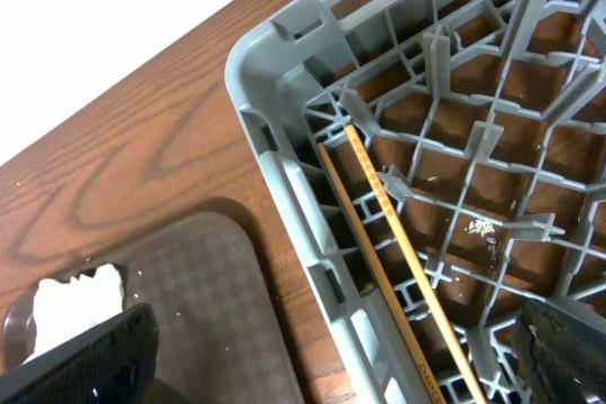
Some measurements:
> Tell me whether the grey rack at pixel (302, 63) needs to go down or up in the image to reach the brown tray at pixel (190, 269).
down
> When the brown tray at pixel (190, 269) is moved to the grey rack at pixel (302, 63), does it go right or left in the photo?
right
